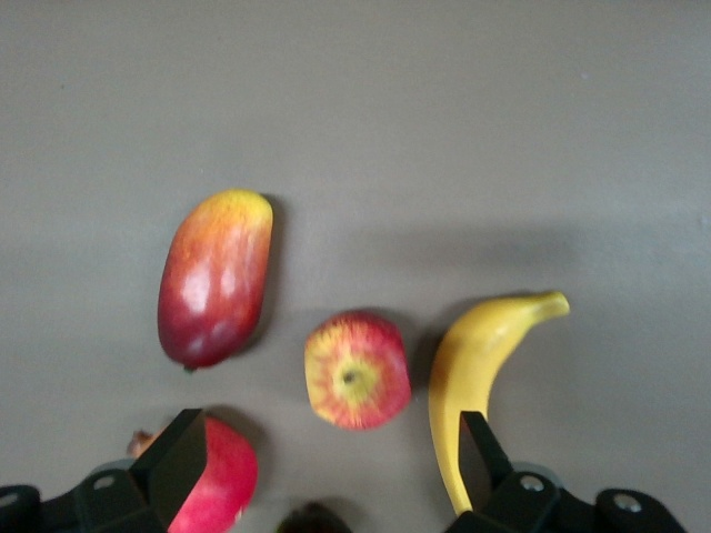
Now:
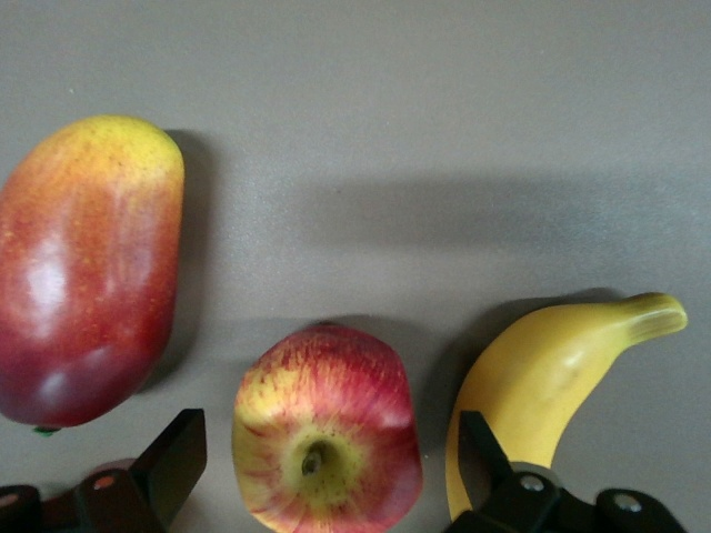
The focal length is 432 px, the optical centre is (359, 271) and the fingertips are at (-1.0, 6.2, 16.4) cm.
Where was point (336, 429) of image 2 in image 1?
[362, 359]
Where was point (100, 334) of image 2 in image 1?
[227, 312]
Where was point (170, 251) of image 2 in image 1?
[265, 266]
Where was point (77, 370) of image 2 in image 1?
[213, 332]
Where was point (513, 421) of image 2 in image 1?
[464, 365]
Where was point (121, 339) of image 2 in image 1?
[237, 315]
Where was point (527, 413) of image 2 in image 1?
[472, 361]
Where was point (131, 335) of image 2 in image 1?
[243, 314]
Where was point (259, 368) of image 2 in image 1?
[318, 329]
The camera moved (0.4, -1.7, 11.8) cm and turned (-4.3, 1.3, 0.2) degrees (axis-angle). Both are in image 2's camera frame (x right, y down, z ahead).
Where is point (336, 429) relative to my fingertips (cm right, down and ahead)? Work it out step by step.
In image 1: (362, 359)
Lens distortion: small
Without the rotation = (362, 359) rotated by (4.3, -1.3, -0.2) degrees = (352, 326)
Disparity in y = 326 − 429 = -103 px
Pixels from centre = 326 − 271 = 55 px
Depth = (focal length × move down − pixels from centre × move ahead) / disparity = (432 × (-1.7) − 55 × 11.8) / (-103) = (-734.4 − 649) / (-103) = -1383.4 / (-103) = 13.4 cm
Right of the camera = (x − centre x) × depth / focal length = (336 − 359) × 13.4 / 432 = -0.7 cm
Down from the camera = (y − centre y) × depth / focal length = (429 − 271) × 13.4 / 432 = 4.9 cm
Offset = (right, down, depth) − fingertips = (-0.7, 4.9, 13.4) − (-1.0, 6.2, 16.4) = (0.3, -1.3, -3.0) cm
Between the fingers? maybe
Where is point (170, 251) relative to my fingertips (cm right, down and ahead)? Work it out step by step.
In image 1: (265, 266)
Lens distortion: small
Without the rotation = (265, 266) rotated by (4.3, -1.3, -0.2) degrees = (254, 234)
Disparity in x = 254 − 170 = 84 px
Pixels from centre = 254 − 359 = -105 px
Depth = (focal length × move right − pixels from centre × move ahead) / disparity = (432 × 0.4 − (-105) × 11.8) / 84 = (172.8 − (-1239)) / 84 = 1411.8 / 84 = 16.8 cm
Right of the camera = (x − centre x) × depth / focal length = (170 − 359) × 16.8 / 432 = -7.4 cm
Down from the camera = (y − centre y) × depth / focal length = (251 − 271) × 16.8 / 432 = -0.8 cm
Offset = (right, down, depth) − fingertips = (-7.4, -0.8, 16.8) − (-1.0, 6.2, 16.4) = (-6.4, -7.0, 0.4) cm
Between the fingers? no
